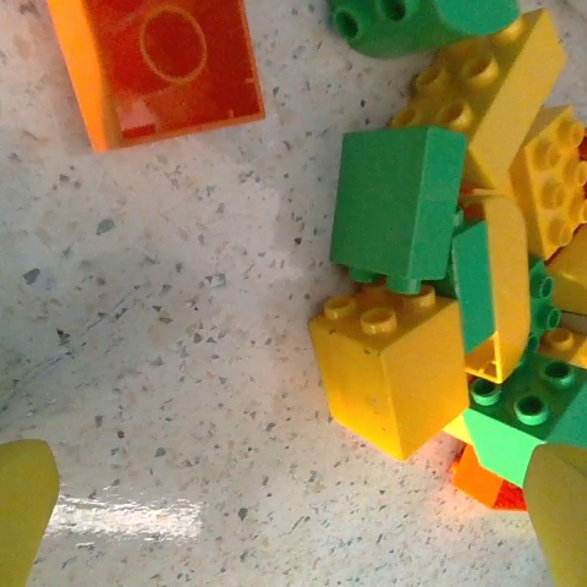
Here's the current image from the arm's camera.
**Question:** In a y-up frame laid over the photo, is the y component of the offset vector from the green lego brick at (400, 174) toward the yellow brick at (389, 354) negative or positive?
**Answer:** Negative

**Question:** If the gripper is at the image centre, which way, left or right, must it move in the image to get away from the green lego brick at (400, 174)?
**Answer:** Left

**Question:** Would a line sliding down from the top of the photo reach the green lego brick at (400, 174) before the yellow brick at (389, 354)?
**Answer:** Yes

